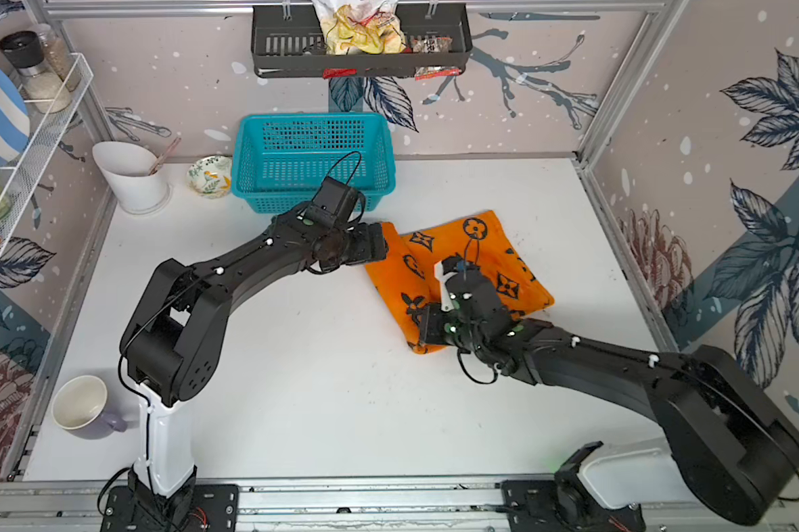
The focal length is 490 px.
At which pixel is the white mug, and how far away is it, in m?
(80, 402), 0.776 m
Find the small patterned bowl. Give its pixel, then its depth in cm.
(211, 177), 118.9 cm
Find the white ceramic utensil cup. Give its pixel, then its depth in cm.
(133, 172), 110.8 cm
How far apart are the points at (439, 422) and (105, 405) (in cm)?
54.2
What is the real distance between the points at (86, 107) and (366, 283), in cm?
74.8
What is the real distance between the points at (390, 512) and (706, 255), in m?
0.706
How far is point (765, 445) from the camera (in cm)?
43.8
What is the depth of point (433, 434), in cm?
82.7
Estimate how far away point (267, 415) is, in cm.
85.6
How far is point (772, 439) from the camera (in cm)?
42.3
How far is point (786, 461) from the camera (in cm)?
42.0
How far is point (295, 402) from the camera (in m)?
0.861
